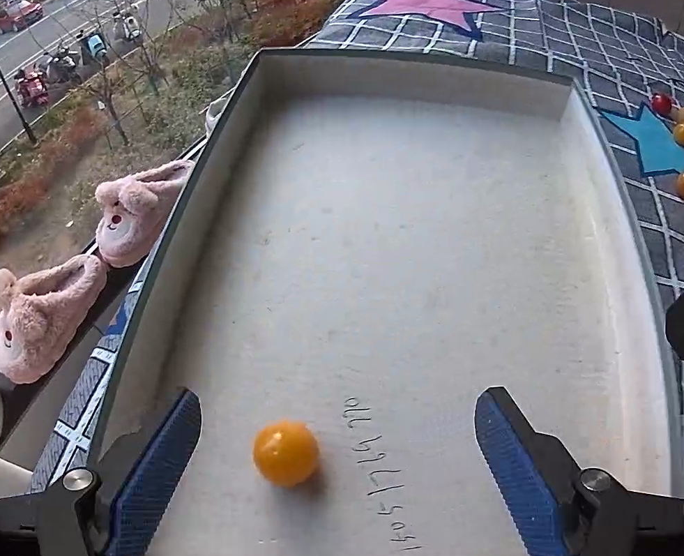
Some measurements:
> Quick one: how much further out is the point at (424,343) than the point at (298,527)?
[a] 7.3 cm [b] 3.7 cm
b
> I want to know how far the point at (219,287) is from the camera.
[a] 19.1 cm [b] 33.3 cm [c] 6.3 cm [d] 11.0 cm
a
> Work out how far the point at (654,400) is from the camera's viewpoint.
[a] 8.3 cm [b] 13.2 cm
b
> how far away is the point at (321,336) from the camera in this shot
[a] 30.5 cm [b] 17.6 cm
b
> How far off is the point at (395,215) from whoever took this picture?
[a] 21.0 cm [b] 10.1 cm [c] 43.8 cm
a
> Find the distance between the point at (338,451) and the camera.
[a] 23.3 cm [b] 15.0 cm
b
